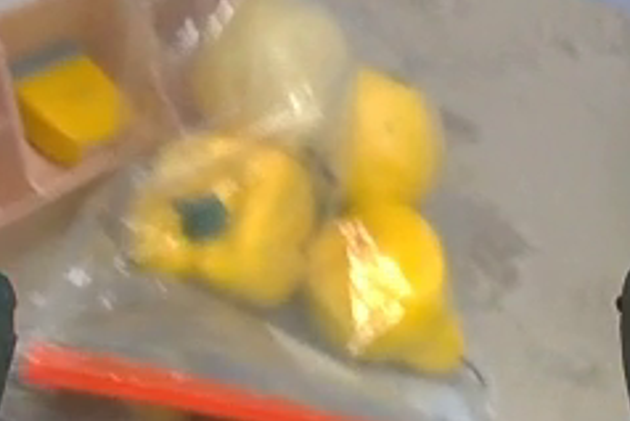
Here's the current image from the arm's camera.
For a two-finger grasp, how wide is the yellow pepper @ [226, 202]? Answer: Approx. 73 millimetres.
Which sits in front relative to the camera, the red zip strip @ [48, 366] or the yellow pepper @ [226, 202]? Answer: The red zip strip.
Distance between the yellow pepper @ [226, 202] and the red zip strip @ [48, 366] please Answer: Approx. 122 millimetres.
